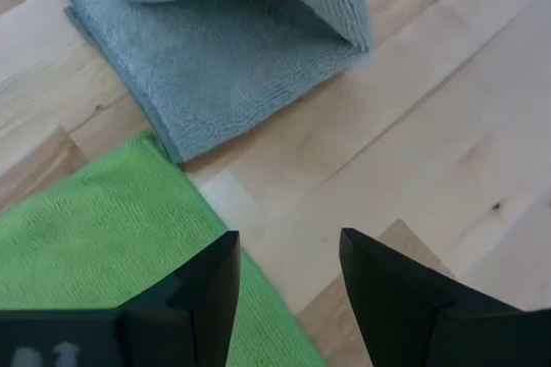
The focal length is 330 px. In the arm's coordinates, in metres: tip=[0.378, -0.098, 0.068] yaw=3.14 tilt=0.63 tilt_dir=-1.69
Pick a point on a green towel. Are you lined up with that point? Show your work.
Green towel: at (97, 236)
Going straight down, the gripper lands at: (266, 259)
Error right in the image: about -0.091 m
Error up in the image: about 0.012 m
Image right, in the arm's axes = (cos(yaw), sin(yaw)) = (cos(3.14), sin(3.14)) = (-1.000, 0.002)
Image up, in the arm's axes = (-sin(yaw), cos(yaw)) = (-0.002, -1.000)
Move = error right * image right + error up * image up = -0.091 * (-1.000, 0.002) + 0.012 * (-0.002, -1.000) = (0.091, -0.012) m
Goal = tip + move = (0.378, -0.098) + (0.091, -0.012) = (0.469, -0.110) m
Length of the move = sqrt(0.091^2 + (-0.012)^2) = 0.092 m
Lined up (within 0.02 m)? 0.092 >= 0.02, so no
